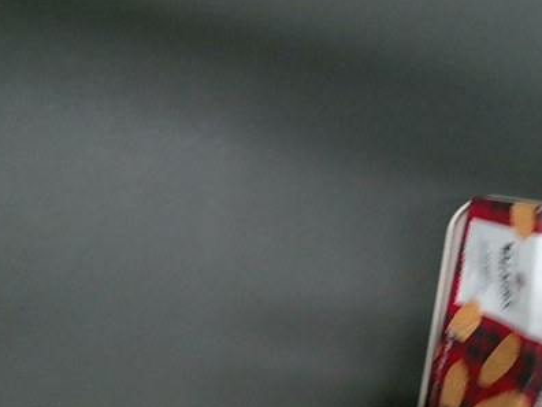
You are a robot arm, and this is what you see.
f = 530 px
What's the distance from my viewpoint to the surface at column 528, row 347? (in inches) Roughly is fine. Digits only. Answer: 14
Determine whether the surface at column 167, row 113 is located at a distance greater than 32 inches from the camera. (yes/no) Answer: no
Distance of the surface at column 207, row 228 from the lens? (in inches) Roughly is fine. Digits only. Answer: 19
